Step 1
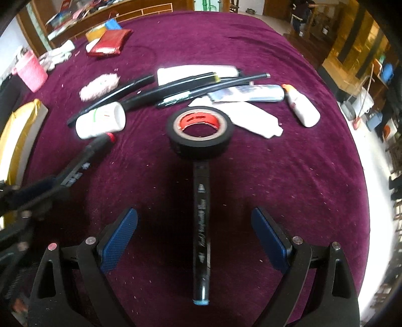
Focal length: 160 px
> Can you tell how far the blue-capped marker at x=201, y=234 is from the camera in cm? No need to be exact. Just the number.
11
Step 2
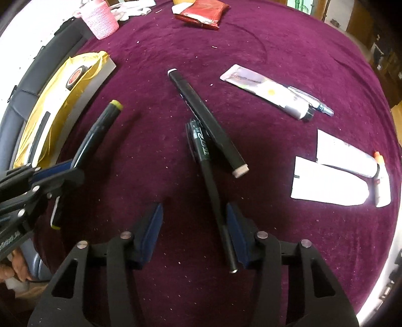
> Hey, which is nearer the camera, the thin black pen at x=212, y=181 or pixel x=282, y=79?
thin black pen at x=212, y=181
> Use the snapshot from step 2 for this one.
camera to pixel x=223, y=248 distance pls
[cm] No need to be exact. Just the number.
12
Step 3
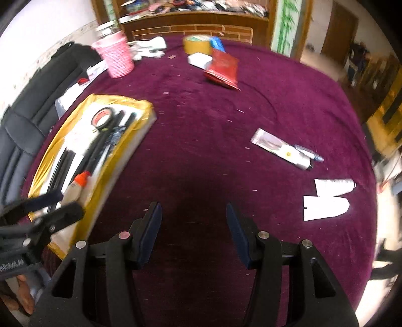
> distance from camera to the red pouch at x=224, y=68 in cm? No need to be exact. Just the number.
31
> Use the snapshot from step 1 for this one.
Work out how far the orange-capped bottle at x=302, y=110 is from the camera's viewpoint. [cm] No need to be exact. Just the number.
15
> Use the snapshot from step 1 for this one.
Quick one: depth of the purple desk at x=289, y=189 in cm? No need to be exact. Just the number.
13
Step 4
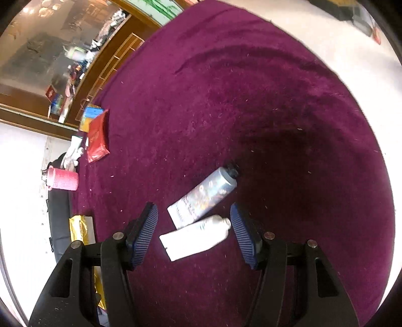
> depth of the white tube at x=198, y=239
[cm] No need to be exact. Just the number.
15
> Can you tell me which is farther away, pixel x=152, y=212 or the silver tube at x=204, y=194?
silver tube at x=204, y=194
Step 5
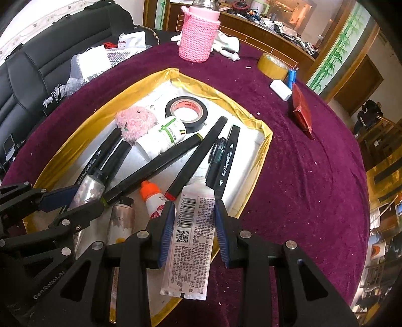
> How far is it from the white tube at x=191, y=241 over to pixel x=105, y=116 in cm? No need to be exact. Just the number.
17
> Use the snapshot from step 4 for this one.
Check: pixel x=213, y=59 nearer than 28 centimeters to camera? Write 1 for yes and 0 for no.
1
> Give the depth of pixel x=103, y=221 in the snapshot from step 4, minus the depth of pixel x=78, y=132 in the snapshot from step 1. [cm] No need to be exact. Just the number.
17
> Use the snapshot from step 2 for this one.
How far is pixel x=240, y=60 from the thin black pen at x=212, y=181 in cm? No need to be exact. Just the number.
17
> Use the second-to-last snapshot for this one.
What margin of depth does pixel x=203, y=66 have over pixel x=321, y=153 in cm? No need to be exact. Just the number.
10
